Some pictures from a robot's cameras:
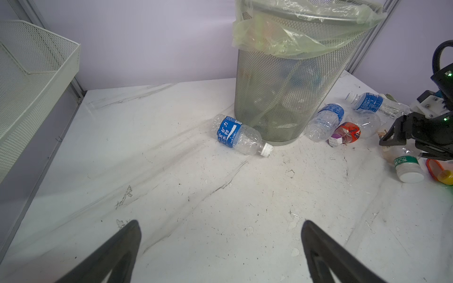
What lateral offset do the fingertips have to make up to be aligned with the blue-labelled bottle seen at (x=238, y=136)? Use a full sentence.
For the fingers to line up with the blue-labelled bottle seen at (x=238, y=136), the hand should shift 1.8 inches right.
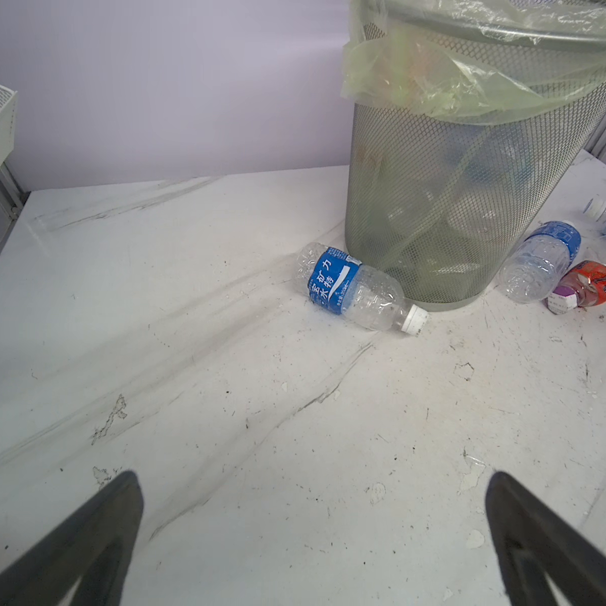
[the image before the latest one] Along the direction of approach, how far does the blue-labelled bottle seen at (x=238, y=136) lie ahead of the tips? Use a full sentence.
Looking down the gripper's axis, the fingertips are behind the blue-labelled bottle seen at (x=238, y=136) by 11.4 inches.
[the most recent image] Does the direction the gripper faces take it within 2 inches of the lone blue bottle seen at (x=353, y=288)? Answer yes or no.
no
